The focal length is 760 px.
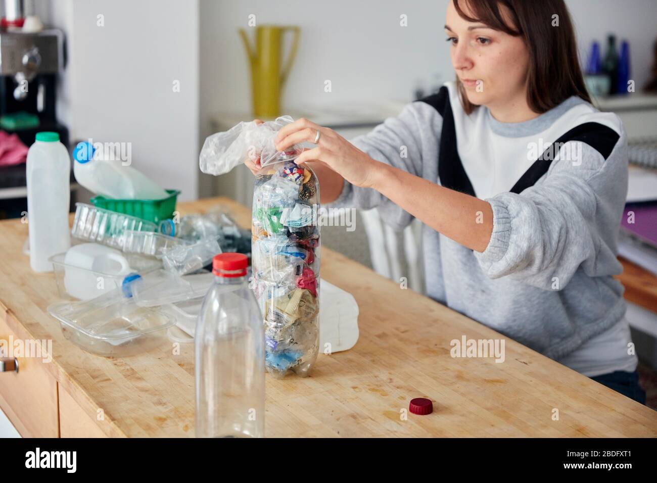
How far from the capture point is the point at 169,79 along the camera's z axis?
7.94 ft

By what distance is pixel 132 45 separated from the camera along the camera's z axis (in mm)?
2332

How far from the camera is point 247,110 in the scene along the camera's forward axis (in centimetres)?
295

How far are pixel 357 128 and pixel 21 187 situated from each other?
3.77 ft

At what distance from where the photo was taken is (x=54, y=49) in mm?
2291

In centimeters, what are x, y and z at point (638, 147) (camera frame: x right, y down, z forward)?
(116, -35, 286)

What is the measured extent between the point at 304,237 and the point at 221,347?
0.21 metres

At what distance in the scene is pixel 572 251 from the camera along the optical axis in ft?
3.88

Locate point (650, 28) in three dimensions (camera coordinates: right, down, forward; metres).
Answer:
(1.53, -1.02, 3.63)

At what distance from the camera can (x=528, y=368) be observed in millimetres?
1127

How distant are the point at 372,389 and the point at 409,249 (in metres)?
0.90

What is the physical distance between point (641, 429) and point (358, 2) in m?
2.35

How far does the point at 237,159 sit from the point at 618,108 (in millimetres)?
2608

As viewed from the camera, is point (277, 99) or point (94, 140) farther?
point (277, 99)

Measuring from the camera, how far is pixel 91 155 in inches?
55.7

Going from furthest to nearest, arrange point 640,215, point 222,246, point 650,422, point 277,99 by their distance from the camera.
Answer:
point 277,99 → point 640,215 → point 222,246 → point 650,422

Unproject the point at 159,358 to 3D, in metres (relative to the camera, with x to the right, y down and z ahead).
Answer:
(-0.25, 0.17, 1.12)

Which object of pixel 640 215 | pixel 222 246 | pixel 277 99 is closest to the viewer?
pixel 222 246

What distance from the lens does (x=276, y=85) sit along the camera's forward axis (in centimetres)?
285

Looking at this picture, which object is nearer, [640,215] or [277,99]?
[640,215]

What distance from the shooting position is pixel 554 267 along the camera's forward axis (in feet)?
3.91

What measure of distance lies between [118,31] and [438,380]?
1670 mm

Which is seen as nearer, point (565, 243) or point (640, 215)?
point (565, 243)
